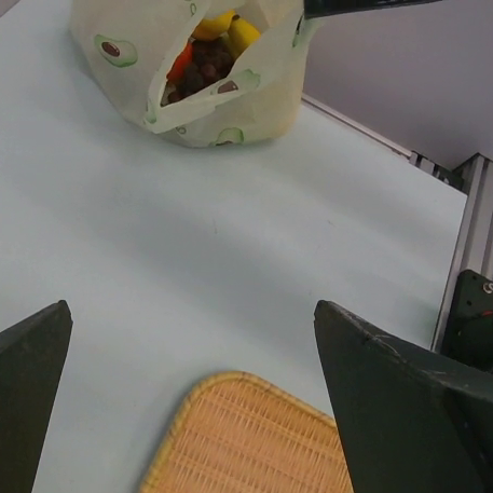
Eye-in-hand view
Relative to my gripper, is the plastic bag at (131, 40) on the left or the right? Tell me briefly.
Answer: Left!
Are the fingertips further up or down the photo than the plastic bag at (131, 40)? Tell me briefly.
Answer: In the photo, the fingertips appear further down.
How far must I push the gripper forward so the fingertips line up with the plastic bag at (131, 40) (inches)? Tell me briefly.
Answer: It's 15.6 inches.
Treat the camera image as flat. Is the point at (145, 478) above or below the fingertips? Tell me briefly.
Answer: The point at (145, 478) appears below the fingertips in the camera image.
